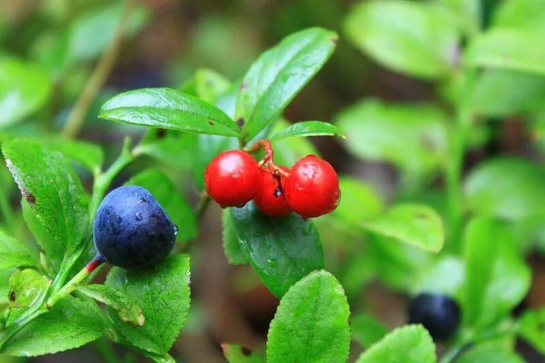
Input: How much length does the cluster of red berries have?
Output: 0.014 m.
